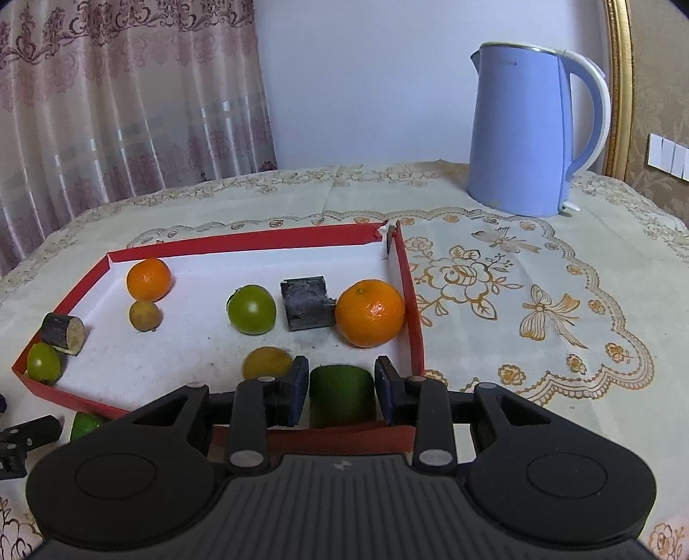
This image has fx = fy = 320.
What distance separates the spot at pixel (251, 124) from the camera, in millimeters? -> 1196 millimeters
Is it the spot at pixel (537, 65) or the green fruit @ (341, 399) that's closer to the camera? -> the green fruit @ (341, 399)
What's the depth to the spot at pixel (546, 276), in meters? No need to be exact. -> 0.26 meters
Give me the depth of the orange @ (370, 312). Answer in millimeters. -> 191 millimeters
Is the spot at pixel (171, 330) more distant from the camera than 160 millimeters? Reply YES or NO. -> YES
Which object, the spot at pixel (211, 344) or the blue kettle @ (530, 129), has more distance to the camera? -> the blue kettle @ (530, 129)
